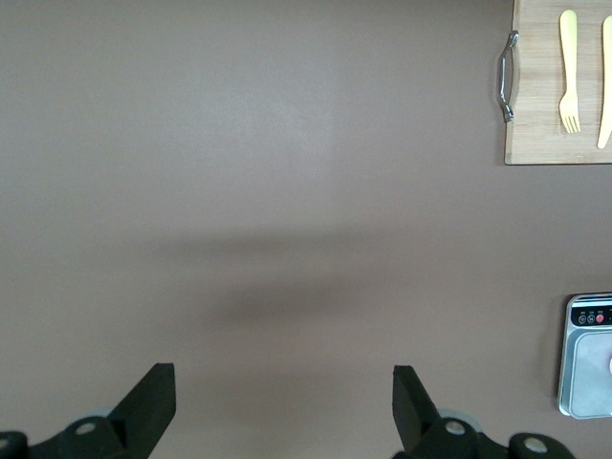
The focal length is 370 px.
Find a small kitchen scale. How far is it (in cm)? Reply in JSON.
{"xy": [585, 378], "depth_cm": 56.7}
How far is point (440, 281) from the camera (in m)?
0.549
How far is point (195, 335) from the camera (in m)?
0.525
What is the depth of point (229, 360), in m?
0.536
